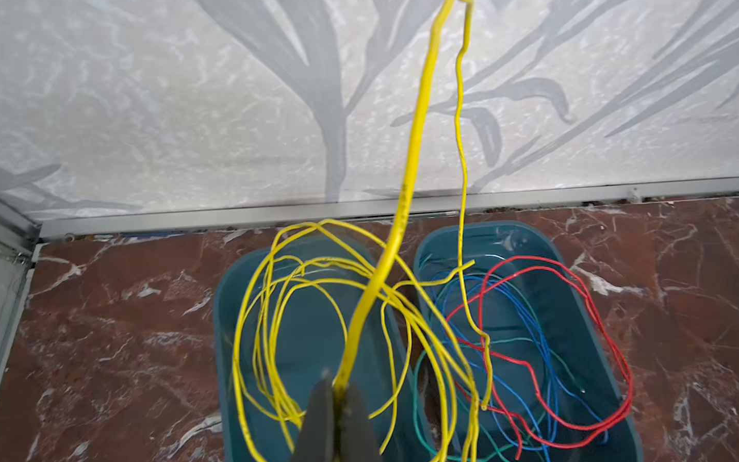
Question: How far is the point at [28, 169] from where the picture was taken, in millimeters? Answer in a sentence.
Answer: The estimated depth of the point at [28, 169] from the camera is 322 millimeters.

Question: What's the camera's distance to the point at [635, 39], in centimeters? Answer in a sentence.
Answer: Relative to the camera, the point at [635, 39] sits at a depth of 32.1 centimeters.

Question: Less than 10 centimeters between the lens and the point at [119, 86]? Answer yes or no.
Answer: no

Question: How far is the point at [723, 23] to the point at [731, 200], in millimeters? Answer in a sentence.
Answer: Taking depth into account, the point at [723, 23] and the point at [731, 200] are 340 millimeters apart.

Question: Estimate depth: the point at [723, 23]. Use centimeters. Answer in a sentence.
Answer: The distance from the camera to the point at [723, 23] is 32.3 centimeters.

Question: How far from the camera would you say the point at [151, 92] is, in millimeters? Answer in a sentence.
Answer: The camera is separated from the point at [151, 92] by 273 millimeters.

